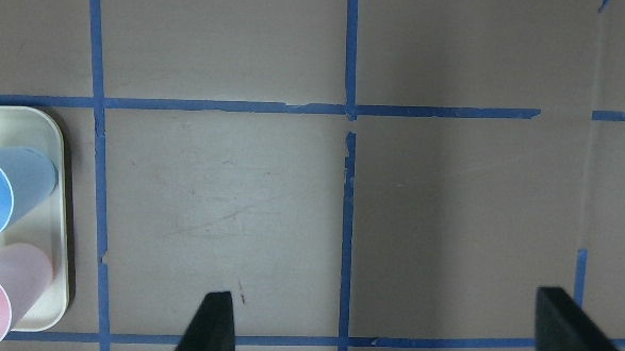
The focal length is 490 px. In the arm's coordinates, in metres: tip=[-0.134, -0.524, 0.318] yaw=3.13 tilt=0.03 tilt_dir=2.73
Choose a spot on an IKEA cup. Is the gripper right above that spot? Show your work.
IKEA cup: at (27, 171)
Going straight down, the gripper lands at: (347, 143)
Gap right in the picture ~ -0.274 m
Gap up in the picture ~ -0.010 m
Picture right, in the arm's axes = (cos(yaw), sin(yaw)) = (cos(3.13), sin(3.13)) = (-1.000, 0.012)
Picture up, in the arm's axes = (-sin(yaw), cos(yaw)) = (-0.012, -1.000)
Move = gap right * picture right + gap up * picture up = -0.274 * (-1.000, 0.012) + (-0.010) * (-0.012, -1.000) = (0.274, 0.007) m
Target = tip + move = (-0.134, -0.524) + (0.274, 0.007) = (0.140, -0.517) m
Length of the move = sqrt(0.274**2 + 0.007**2) = 0.274 m
Lined up (within 0.02 m)? 0.274 >= 0.02, so no
